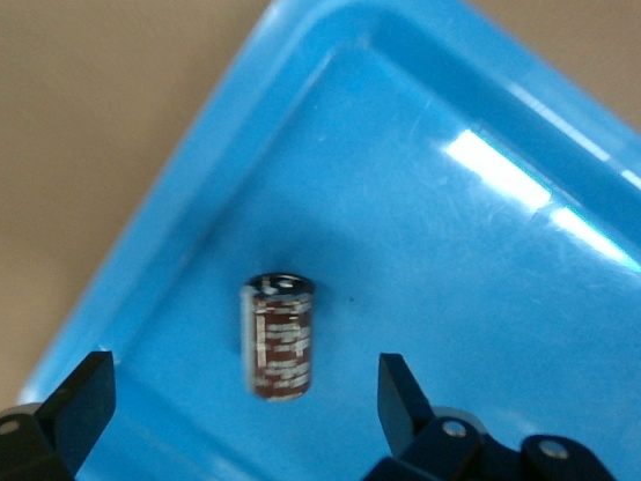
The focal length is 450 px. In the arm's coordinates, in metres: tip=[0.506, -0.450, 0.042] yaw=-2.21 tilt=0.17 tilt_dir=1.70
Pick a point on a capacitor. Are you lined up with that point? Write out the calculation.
Capacitor: pixel (277, 298)
Spot straight below the gripper: (252, 357)
Offset right in the image ≈ 0.010 m
Offset up in the image ≈ 0.025 m
Image right, in the arm's axes = (cos(yaw), sin(yaw)) = (cos(-2.21), sin(-2.21)) = (-0.597, -0.803)
Image up, in the arm's axes = (-sin(yaw), cos(yaw)) = (0.803, -0.597)
Move = offset right * image right + offset up * image up = 0.010 * (-0.597, -0.803) + 0.025 * (0.803, -0.597) = (0.014, -0.023) m
New position = tip + move = (0.506, -0.450) + (0.014, -0.023) = (0.520, -0.473) m
Length of the move = sqrt(0.014^2 + (-0.023)^2) = 0.027 m
Lined up (within 0.02 m)? 0.027 >= 0.02, so no
